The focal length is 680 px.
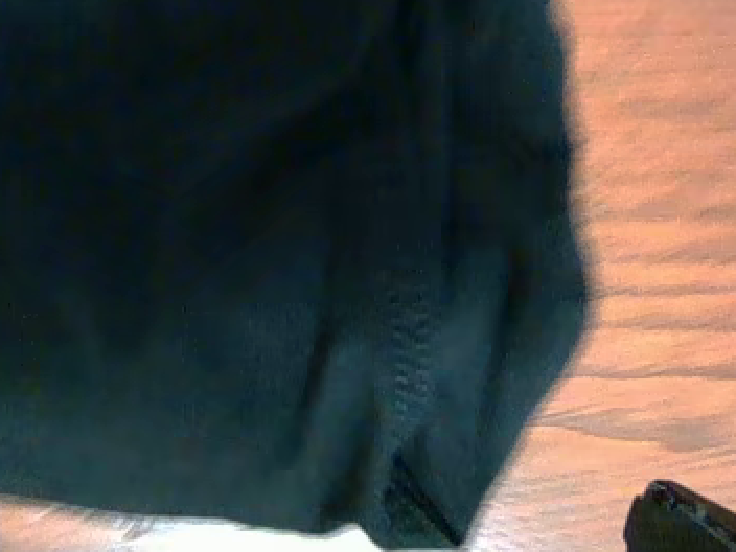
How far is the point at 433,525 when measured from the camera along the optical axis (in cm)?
19.7

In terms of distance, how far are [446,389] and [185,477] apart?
3.05 inches

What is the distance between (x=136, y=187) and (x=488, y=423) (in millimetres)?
120

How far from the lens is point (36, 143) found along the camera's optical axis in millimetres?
179

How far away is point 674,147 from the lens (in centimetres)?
21.7

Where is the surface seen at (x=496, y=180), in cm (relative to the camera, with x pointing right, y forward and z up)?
(3.6, 19.9, 2.7)

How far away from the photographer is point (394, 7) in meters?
0.192

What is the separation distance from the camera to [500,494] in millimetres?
208

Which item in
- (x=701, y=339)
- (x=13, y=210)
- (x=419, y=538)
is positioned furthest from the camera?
(x=701, y=339)

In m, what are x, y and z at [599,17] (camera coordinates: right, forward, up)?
(0.070, 0.213, 0.079)

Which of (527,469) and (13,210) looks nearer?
(13,210)

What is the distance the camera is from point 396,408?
0.618 feet

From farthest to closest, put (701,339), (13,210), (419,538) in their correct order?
(701,339)
(419,538)
(13,210)

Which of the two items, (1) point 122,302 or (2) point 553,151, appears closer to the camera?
(1) point 122,302

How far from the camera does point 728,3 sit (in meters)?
0.219

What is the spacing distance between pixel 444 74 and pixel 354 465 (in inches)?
4.47

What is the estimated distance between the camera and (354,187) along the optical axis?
0.191 meters

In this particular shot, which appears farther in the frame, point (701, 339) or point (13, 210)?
point (701, 339)

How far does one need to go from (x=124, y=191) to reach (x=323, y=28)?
71 mm

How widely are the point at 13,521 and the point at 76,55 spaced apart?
0.133 metres

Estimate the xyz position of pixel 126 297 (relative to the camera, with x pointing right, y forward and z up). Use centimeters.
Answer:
(-6.6, 18.1, -0.6)

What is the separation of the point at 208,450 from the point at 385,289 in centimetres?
6.7

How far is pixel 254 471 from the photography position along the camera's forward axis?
0.190 metres
